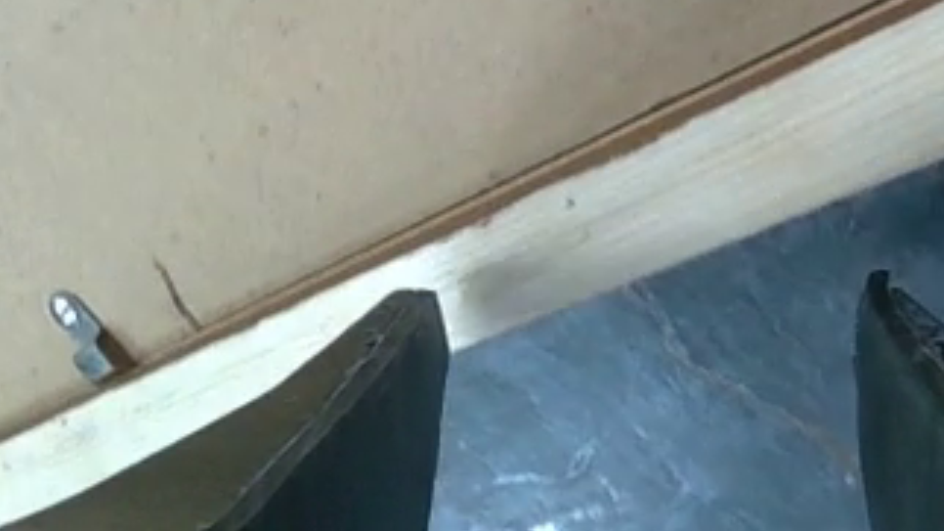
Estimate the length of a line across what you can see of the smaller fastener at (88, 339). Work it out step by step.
Actual size ≈ 1.6 cm
Opposite edges: (64, 292), (108, 376)
Apparent size = √((108 − 64)² + (376 − 292)²) = 95 px
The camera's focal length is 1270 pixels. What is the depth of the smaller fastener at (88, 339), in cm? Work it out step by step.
Depth = focal length × actual size / apparent size = 1270 × 1.6 / 95 = 21.4 cm
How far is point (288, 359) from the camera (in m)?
0.187
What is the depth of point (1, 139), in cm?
20.0
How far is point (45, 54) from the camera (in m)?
0.188
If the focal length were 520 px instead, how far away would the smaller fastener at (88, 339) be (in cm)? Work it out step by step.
Depth = focal length × actual size / apparent size = 520 × 1.6 / 95 = 8.8 cm
